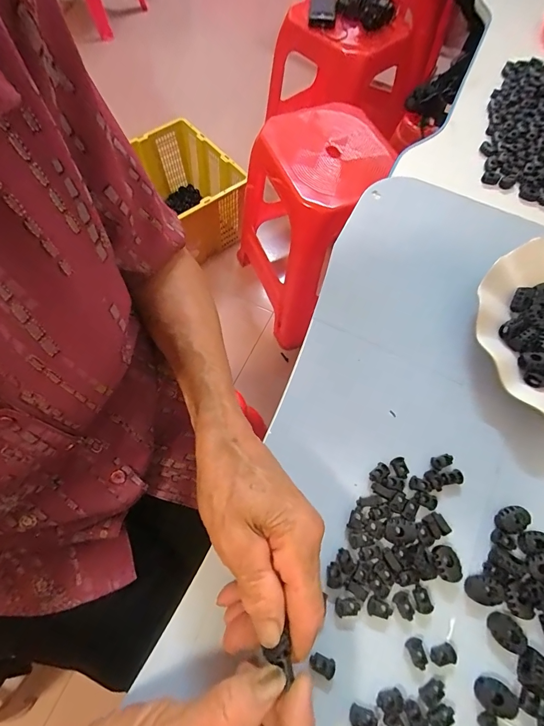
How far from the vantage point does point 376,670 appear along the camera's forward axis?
224mm

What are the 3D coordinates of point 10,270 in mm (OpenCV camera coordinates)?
(-136, -48, 188)

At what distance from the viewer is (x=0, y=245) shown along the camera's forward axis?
7.04 inches

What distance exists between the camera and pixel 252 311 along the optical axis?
121.9 centimetres

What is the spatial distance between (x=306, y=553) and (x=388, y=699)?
0.383ft

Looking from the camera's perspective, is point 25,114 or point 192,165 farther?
point 192,165

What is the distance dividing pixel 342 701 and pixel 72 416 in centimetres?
24.6

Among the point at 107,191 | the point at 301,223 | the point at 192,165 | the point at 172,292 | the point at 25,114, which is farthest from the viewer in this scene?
the point at 192,165

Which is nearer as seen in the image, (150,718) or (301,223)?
(150,718)

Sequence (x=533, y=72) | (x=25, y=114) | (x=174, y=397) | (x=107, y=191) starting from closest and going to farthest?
(x=25, y=114)
(x=107, y=191)
(x=174, y=397)
(x=533, y=72)

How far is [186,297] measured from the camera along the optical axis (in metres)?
0.307

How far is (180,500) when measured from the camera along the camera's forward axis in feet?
1.205

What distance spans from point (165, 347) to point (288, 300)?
718mm

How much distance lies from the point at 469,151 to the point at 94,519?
0.646m

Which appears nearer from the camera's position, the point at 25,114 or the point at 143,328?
the point at 25,114

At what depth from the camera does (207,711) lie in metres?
0.165

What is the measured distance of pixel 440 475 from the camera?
0.267m

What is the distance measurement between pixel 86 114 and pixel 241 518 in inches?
9.45

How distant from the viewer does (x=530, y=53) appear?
676mm

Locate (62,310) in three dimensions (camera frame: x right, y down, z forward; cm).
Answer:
(-12.5, -3.1, 21.6)

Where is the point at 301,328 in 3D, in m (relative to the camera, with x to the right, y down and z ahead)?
(0.082, -0.096, 1.012)

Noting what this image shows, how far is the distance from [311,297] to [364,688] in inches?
31.09

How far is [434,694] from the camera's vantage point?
0.717ft
